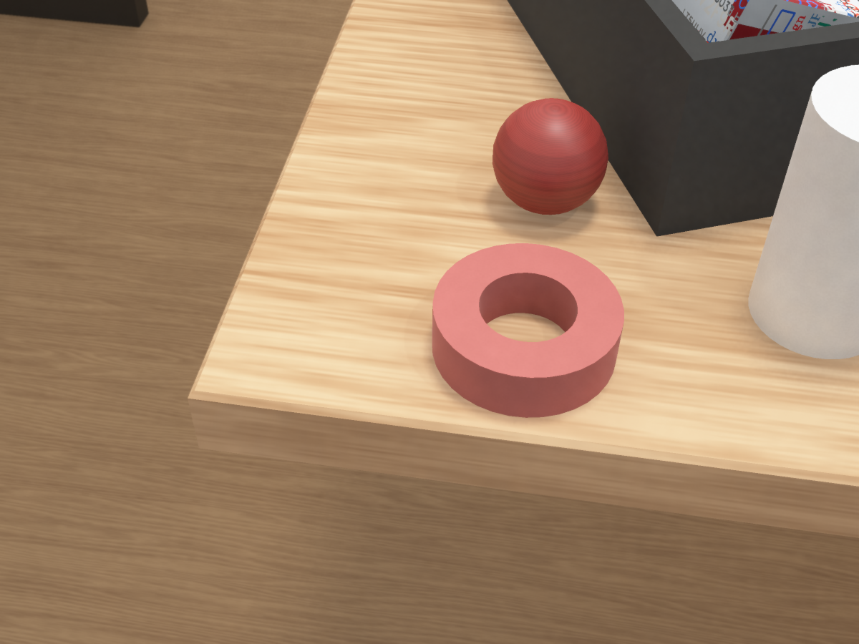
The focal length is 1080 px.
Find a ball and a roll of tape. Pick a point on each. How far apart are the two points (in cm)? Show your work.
Ball: at (550, 156), depth ≈ 38.0 cm
Roll of tape: at (524, 366), depth ≈ 33.0 cm
Difference across the image ≈ 7.3 cm
Depth difference = 38.0 − 33.0 = 5.0 cm
Total distance = √(difference across the image² + depth difference²) = √(7.3² + 5.0²) = 8.8 cm
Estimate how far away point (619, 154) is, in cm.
42.3
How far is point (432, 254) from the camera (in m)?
0.394
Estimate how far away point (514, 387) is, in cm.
33.1
